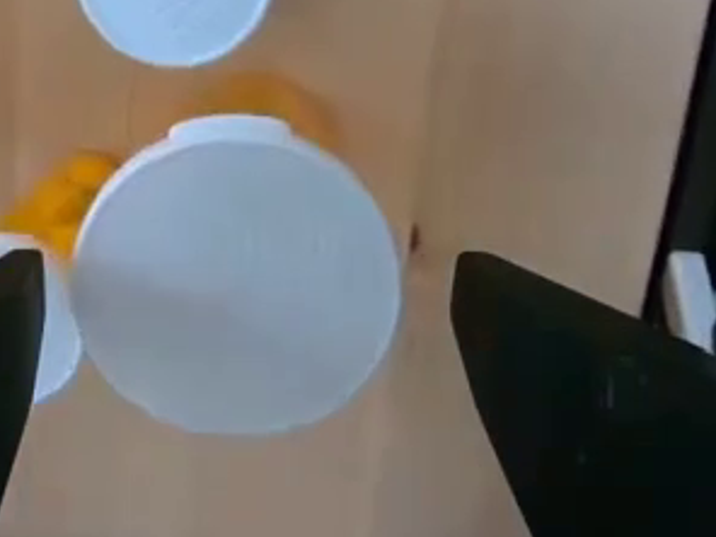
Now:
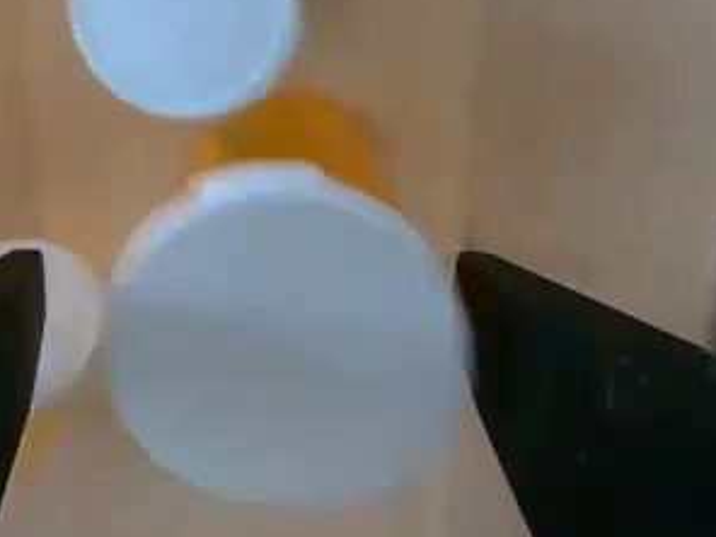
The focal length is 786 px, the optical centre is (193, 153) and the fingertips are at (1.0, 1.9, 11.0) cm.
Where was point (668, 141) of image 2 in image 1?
[603, 149]
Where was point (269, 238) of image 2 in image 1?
[238, 183]
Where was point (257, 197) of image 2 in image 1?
[229, 143]
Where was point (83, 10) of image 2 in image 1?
out of view
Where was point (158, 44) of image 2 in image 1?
out of view
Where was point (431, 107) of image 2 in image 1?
[389, 98]
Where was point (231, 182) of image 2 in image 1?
[205, 128]
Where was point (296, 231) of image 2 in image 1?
[263, 178]
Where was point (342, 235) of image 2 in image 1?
[304, 184]
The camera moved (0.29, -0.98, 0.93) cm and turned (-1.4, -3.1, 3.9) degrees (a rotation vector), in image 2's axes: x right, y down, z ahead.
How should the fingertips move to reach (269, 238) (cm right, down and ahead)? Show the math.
Match in image 1: (238, 183)
Lens distortion: small
With the camera's turn undone = (238, 183) rotated by (1.4, 3.1, -3.9) degrees = (282, 159)
Parallax in y = 159 - 238 = -79 px
Pixels from centre = 159 - 153 = 6 px
Depth = (focal length · move down - pixels from centre · move ahead) / parallax = (786 · (-0.98) - 6 · 0.93) / (-79) = (-770.28 - 5.58) / (-79) = -775.86 / (-79) = 9.8 cm
Right of the camera = (x - centre x) · depth / focal length = (269 - 193) · 9.8 / 786 = 0.9 cm
Down from the camera = (y - centre y) · depth / focal length = (238 - 153) · 9.8 / 786 = 1.1 cm
From the fingertips = (right, down, depth) - fingertips = (0.9, 1.1, 9.8) - (1.0, 1.9, 11.0) = (-0.1, -0.8, -1.2) cm
If I closed now, would that point be between the fingertips? maybe
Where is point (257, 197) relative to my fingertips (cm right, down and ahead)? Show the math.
Match in image 1: (229, 143)
Lens distortion: small
With the camera's turn undone = (229, 143) rotated by (1.4, 3.1, -3.9) degrees = (270, 120)
Parallax in y = 120 - 197 = -77 px
Pixels from centre = 120 - 153 = -33 px
Depth = (focal length · move down - pixels from centre · move ahead) / parallax = (786 · (-0.98) - (-33) · 0.93) / (-77) = (-770.28 - (-30.69)) / (-77) = -739.59 / (-77) = 9.6 cm
Right of the camera = (x - centre x) · depth / focal length = (257 - 193) · 9.6 / 786 = 0.8 cm
Down from the camera = (y - centre y) · depth / focal length = (197 - 153) · 9.6 / 786 = 0.5 cm
From the fingertips = (right, down, depth) - fingertips = (0.8, 0.5, 9.6) - (1.0, 1.9, 11.0) = (-0.2, -1.4, -1.4) cm
If I closed now, would that point be between the fingertips? maybe
